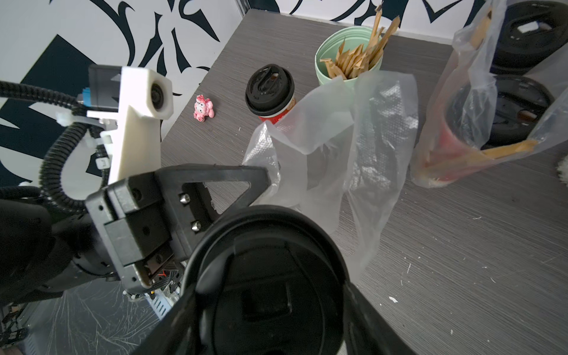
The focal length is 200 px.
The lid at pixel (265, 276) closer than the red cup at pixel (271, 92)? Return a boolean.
True

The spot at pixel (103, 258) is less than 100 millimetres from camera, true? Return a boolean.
False

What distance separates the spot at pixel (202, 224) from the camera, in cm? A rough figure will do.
The depth is 16 centimetres.

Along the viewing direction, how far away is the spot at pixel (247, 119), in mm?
Depth: 560 millimetres.

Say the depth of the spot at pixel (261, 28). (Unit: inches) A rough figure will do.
25 inches from the camera.

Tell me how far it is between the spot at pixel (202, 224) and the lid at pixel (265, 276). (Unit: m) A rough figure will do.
Roughly 0.09 metres in a straight line.

